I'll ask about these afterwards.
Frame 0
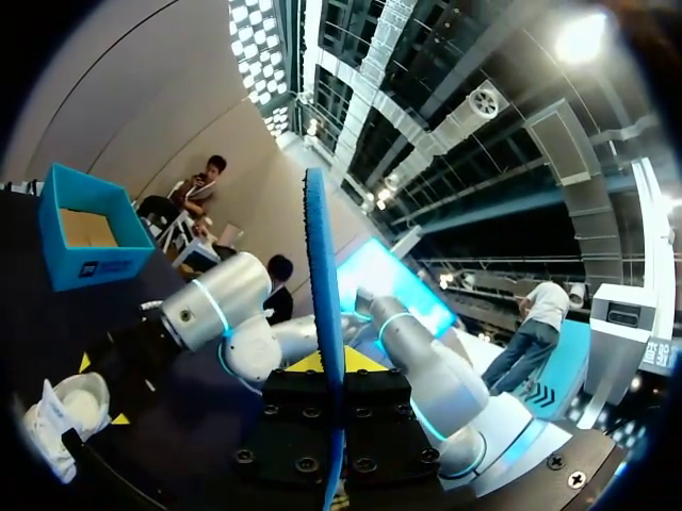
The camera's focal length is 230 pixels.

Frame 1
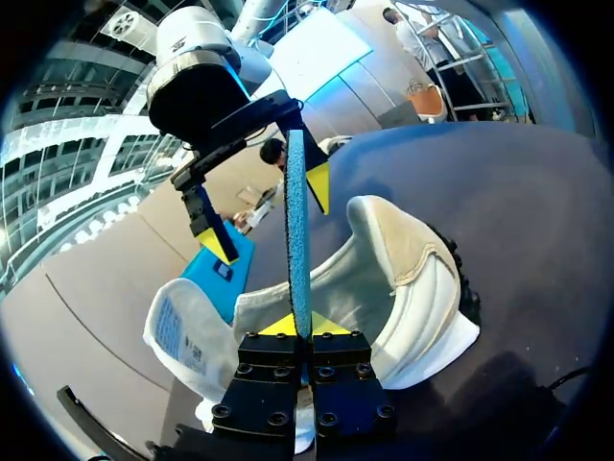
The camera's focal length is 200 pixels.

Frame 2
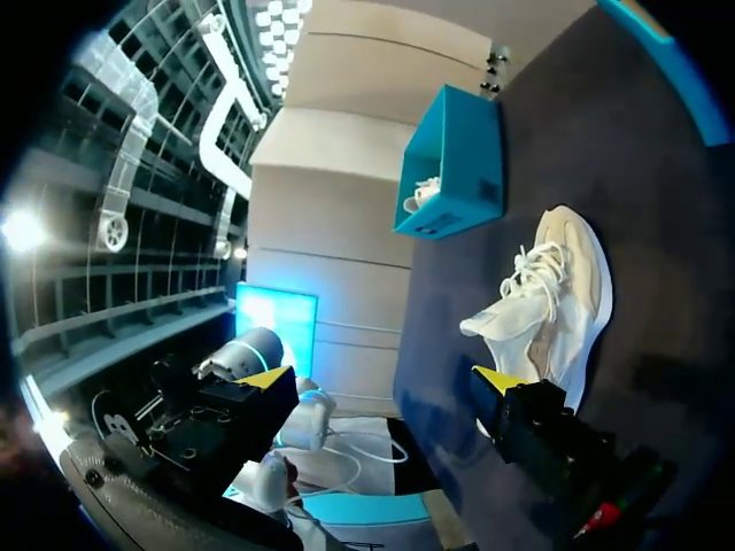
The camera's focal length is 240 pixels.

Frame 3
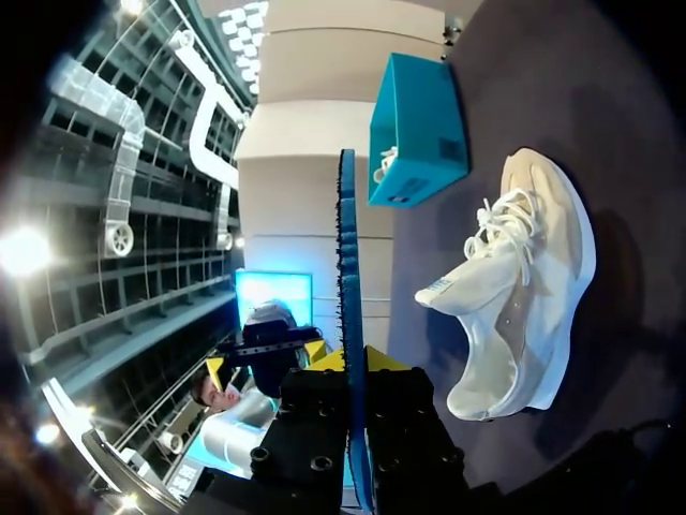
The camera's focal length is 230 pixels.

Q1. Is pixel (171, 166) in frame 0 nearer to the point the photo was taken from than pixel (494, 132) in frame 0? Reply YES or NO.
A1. YES.

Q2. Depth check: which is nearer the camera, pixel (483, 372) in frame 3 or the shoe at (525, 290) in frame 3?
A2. The shoe at (525, 290) in frame 3.

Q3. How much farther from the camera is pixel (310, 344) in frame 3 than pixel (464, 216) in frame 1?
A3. 0.07 m.

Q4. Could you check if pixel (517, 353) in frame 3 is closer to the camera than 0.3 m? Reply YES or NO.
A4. YES.

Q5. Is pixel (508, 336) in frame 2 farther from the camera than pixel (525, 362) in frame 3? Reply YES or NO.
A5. YES.

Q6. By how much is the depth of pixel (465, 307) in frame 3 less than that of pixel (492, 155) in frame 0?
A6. 3.24 m.

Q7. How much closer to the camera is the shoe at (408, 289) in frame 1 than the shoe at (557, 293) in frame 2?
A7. 0.11 m.

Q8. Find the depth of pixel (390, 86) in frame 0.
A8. 3.54 m.

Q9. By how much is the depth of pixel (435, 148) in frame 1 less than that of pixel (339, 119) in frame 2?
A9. 1.42 m.

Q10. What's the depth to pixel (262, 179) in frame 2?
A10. 1.55 m.

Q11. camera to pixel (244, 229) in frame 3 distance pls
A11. 1.85 m.

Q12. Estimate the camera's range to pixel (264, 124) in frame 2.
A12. 4.87 m.

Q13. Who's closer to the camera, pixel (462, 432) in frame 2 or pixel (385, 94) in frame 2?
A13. Pixel (462, 432) in frame 2.

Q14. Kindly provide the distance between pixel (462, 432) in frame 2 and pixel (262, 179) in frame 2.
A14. 1.91 m.

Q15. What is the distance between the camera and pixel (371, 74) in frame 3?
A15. 1.48 m.

